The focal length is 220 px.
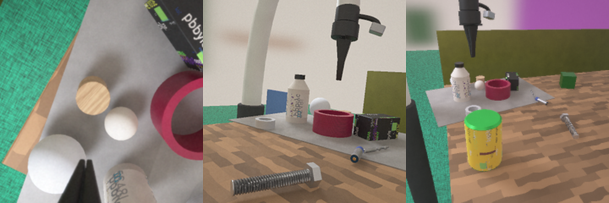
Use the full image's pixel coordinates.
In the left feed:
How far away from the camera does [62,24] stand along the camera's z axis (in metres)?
0.885

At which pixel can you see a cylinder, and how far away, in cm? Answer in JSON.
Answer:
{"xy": [93, 95], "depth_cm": 22.9}

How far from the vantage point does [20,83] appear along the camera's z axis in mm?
939

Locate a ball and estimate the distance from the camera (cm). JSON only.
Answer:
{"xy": [120, 123], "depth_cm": 23.9}

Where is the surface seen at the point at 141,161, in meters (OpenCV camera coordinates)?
(0.055, 0.082, 0.297)

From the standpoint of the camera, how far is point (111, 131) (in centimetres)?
24.5

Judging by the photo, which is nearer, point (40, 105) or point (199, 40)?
point (199, 40)

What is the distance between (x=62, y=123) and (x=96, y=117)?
0.142ft

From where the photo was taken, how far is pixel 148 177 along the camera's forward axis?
0.304 m

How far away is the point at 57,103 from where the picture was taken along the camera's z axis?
10.59 inches

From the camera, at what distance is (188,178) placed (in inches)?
12.14

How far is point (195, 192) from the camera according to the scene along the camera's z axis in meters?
0.315

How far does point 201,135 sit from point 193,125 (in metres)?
0.017

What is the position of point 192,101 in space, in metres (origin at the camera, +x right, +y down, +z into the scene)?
(0.117, 0.000, 0.277)

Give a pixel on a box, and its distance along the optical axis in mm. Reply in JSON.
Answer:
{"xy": [201, 24], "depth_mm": 203}

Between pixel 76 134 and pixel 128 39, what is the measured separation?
13.4 cm

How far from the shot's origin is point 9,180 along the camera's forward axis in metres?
1.065

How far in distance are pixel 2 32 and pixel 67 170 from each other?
829mm

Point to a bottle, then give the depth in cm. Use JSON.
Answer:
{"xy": [130, 197], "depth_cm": 23.2}
